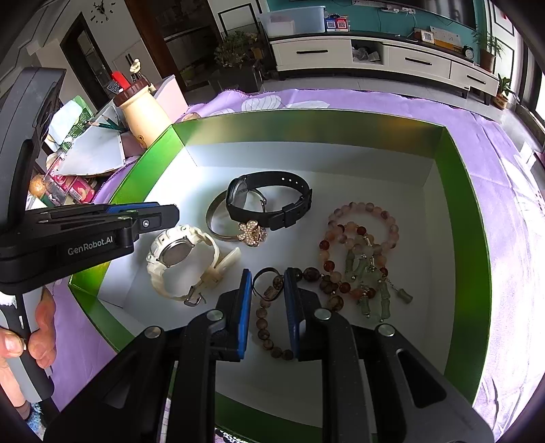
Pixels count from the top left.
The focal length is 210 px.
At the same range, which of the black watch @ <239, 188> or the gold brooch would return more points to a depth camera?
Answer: the black watch
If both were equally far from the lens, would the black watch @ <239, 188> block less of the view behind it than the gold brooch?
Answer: no
